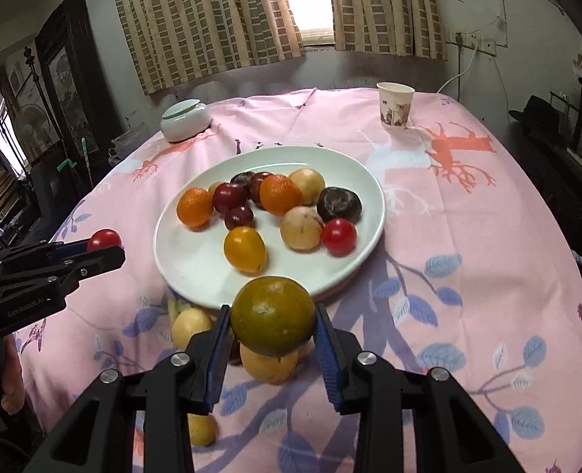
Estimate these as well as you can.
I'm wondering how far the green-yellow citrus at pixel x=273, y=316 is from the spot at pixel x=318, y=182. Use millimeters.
approximately 204 millimeters
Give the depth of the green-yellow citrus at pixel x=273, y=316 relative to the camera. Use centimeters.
approximately 9.9 centimeters
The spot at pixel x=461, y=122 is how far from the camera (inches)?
approximately 15.6 inches
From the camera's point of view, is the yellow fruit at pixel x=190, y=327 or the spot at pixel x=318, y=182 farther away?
the spot at pixel x=318, y=182
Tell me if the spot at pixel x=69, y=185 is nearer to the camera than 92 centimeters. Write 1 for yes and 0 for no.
0
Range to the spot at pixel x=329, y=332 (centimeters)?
approximately 9.3 centimeters
